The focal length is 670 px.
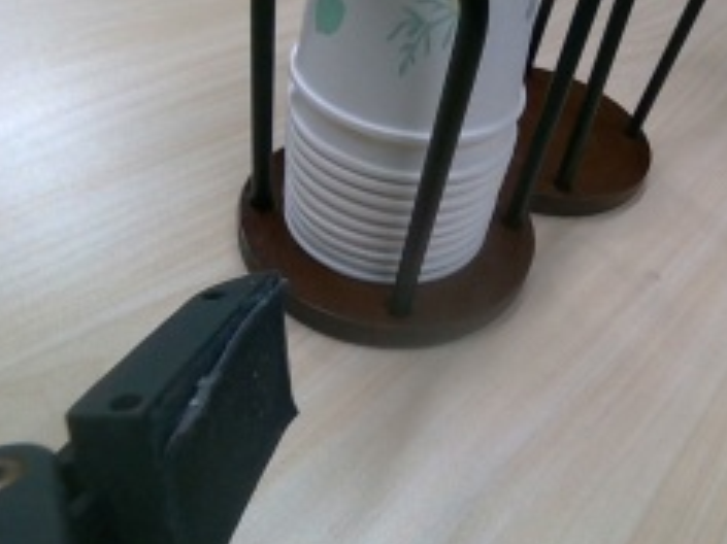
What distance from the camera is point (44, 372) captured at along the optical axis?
202 millimetres

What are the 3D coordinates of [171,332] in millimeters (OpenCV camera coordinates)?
(-22, 7, 84)

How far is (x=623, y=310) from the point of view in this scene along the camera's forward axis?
23.9 centimetres

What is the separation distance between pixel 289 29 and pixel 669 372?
255mm

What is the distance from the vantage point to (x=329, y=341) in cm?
21.8

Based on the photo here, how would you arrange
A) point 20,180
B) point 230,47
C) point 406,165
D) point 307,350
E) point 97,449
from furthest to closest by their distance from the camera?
1. point 230,47
2. point 20,180
3. point 307,350
4. point 406,165
5. point 97,449

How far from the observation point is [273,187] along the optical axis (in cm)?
24.8

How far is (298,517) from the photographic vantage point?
17.7 cm

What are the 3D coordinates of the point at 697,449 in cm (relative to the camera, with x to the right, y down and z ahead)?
(10.6, 5.7, 19.9)

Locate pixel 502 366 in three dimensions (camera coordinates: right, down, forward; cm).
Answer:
(4.6, 3.1, 21.6)

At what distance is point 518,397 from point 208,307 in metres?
0.141

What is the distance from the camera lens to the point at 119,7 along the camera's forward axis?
34.9 cm

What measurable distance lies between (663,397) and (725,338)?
44mm

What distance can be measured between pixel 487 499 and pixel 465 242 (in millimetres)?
82

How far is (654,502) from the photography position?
0.186 metres

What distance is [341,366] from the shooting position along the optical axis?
0.211m

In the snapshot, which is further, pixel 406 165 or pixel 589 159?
pixel 589 159

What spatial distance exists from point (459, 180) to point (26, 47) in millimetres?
220

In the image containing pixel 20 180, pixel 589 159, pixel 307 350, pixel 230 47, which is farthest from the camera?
pixel 230 47

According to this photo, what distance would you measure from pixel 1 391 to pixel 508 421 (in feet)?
0.461

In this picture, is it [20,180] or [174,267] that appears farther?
[20,180]

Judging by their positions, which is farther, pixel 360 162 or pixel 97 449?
pixel 360 162

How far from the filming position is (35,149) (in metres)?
0.268
